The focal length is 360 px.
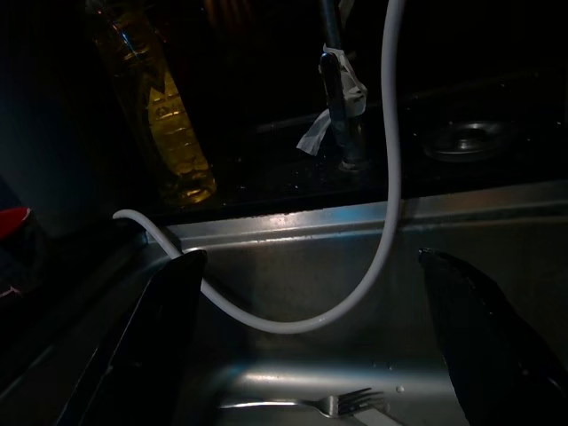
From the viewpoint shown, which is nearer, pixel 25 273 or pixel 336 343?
pixel 25 273

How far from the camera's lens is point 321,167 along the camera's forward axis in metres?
0.40

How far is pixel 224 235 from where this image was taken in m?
0.39

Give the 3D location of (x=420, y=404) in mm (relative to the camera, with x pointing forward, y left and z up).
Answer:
(362, -140, -204)

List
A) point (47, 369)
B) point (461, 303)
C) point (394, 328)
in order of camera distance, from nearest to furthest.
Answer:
point (461, 303), point (47, 369), point (394, 328)

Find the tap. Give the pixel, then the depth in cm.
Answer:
(342, 98), 29.3 cm

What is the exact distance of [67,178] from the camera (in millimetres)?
406

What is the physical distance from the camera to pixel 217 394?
1.405ft

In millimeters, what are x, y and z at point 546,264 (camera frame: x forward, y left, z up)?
(290, -216, -49)

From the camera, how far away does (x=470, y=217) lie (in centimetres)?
30.0

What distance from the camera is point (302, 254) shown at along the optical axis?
35.7 centimetres

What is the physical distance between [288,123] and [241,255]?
16.2 cm

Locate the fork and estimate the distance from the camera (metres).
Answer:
(338, 404), 0.386 metres

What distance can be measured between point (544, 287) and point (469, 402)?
11.16 inches

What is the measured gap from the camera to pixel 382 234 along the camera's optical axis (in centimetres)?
31.8

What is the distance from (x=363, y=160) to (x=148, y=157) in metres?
0.26

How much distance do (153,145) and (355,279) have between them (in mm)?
278

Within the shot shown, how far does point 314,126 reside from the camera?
321mm

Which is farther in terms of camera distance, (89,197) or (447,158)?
(89,197)
